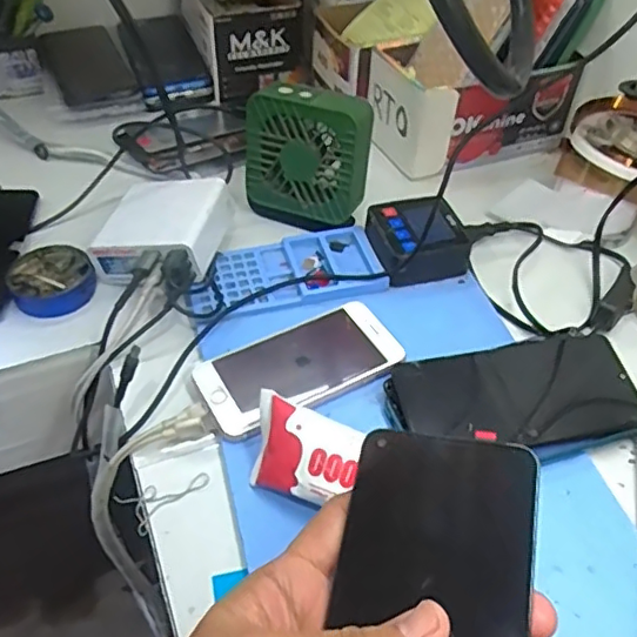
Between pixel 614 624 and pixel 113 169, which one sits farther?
pixel 113 169

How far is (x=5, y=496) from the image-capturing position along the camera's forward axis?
1.204 meters

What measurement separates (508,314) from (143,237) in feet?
0.930

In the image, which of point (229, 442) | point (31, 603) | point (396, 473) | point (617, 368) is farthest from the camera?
point (31, 603)

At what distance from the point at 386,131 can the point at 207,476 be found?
382 millimetres

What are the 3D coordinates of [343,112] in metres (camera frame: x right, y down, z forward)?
(0.019, -0.155, 0.492)

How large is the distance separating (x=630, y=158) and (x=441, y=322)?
0.218 m

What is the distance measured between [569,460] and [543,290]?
15.9 cm

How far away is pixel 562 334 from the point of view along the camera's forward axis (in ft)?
1.526

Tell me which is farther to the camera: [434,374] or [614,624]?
[434,374]

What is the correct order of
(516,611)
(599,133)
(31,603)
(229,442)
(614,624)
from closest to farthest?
(516,611) < (614,624) < (229,442) < (599,133) < (31,603)

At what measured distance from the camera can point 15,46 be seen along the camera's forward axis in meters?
0.696

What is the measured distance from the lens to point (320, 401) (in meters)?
0.430

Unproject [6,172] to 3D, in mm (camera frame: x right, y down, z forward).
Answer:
(-300, -141, 631)

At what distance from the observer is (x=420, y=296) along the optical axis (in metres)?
0.511

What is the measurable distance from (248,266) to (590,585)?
1.044 feet

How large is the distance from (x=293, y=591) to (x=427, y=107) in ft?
1.518

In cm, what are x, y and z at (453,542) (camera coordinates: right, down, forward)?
(5.2, 8.7, 25.4)

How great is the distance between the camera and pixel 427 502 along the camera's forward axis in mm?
265

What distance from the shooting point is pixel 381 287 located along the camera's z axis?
0.505m

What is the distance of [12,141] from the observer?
2.096 ft

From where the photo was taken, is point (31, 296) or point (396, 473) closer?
point (396, 473)

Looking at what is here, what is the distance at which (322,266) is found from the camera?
524mm
